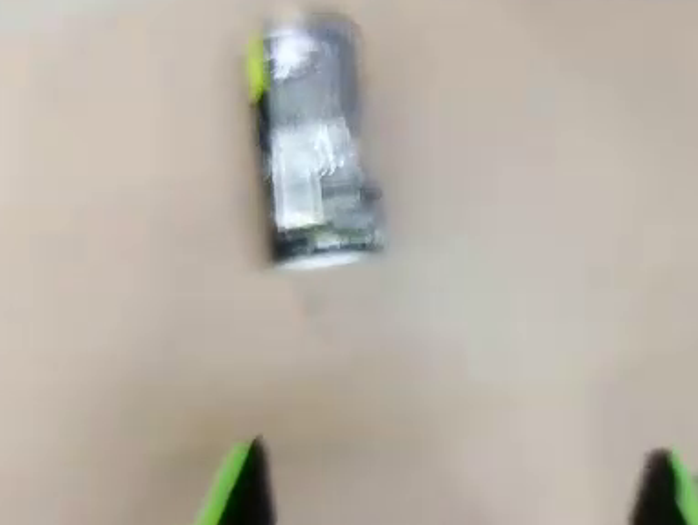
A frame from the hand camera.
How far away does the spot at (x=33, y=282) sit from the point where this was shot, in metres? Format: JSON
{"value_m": 0.258}
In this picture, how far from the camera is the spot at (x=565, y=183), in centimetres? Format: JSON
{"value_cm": 28.2}
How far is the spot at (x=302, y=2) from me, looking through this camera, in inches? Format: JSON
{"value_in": 11.2}
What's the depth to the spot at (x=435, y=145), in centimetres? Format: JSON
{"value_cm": 28.2}
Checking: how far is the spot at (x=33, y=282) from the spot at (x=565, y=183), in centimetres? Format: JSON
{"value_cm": 23.4}
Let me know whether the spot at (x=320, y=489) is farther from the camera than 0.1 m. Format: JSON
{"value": true}
